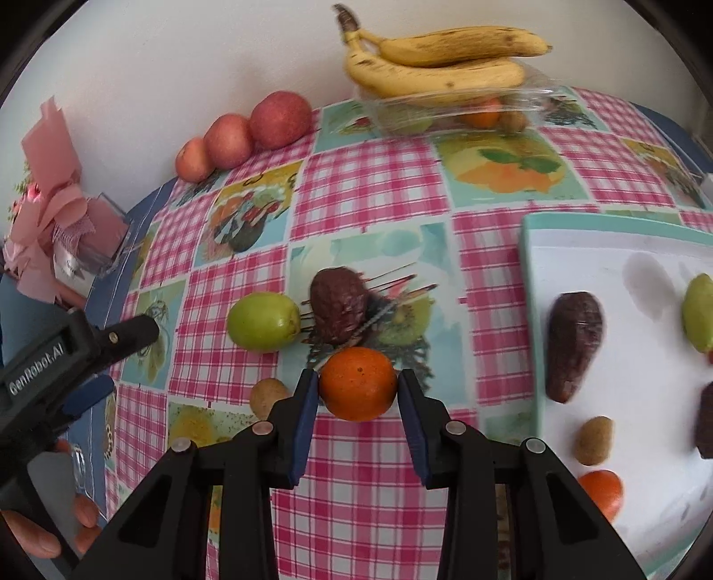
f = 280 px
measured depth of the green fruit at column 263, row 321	0.152 metres
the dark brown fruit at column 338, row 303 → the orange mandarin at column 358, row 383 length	0.050 metres
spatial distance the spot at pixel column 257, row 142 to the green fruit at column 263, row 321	0.256 metres
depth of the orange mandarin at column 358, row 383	0.113 metres
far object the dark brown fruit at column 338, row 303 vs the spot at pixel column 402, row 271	the spot at pixel column 402, row 271
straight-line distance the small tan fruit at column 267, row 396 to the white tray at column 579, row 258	0.211 metres
